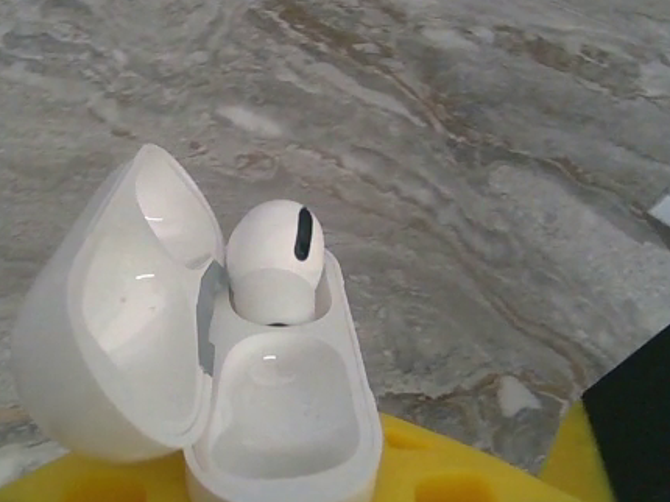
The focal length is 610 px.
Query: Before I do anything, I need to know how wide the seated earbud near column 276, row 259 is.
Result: 1.3 centimetres.
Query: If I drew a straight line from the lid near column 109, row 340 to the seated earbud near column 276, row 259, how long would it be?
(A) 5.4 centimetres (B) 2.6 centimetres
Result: (B)
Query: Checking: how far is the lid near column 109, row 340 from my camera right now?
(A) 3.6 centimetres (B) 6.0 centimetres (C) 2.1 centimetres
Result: (B)
